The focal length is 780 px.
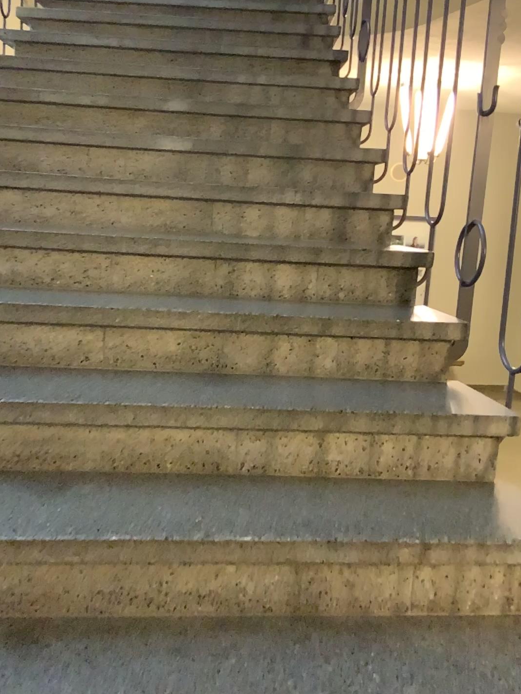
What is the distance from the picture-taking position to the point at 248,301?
2.23 meters

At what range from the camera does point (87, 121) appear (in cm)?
287

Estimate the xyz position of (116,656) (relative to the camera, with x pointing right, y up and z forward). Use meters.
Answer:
(-0.24, -0.52, 1.32)

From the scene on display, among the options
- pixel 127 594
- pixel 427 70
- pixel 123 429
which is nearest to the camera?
pixel 127 594

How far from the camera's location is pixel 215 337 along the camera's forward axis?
2.02 meters

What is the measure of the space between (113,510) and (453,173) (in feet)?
4.54

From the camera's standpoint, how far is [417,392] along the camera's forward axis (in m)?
1.97

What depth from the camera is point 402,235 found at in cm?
253

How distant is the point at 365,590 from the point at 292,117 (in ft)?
6.95

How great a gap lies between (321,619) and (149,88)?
2.35 meters

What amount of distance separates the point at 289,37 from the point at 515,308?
2465mm

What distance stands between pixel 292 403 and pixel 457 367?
1.76ft

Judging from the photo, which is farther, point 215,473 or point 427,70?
point 427,70

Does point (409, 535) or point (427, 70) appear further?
point (427, 70)

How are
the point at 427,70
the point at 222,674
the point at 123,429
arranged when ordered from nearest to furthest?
the point at 222,674, the point at 123,429, the point at 427,70

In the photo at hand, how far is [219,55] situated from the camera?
3.56 meters

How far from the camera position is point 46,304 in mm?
1950

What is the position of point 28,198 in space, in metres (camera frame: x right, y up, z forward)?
(-0.76, 0.49, 2.49)

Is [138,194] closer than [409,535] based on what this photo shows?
No

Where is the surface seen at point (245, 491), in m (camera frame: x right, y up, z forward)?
(-0.03, -0.30, 1.66)

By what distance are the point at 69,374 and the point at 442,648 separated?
3.42 ft

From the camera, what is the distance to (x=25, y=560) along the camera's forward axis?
4.57ft

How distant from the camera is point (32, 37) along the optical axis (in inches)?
139
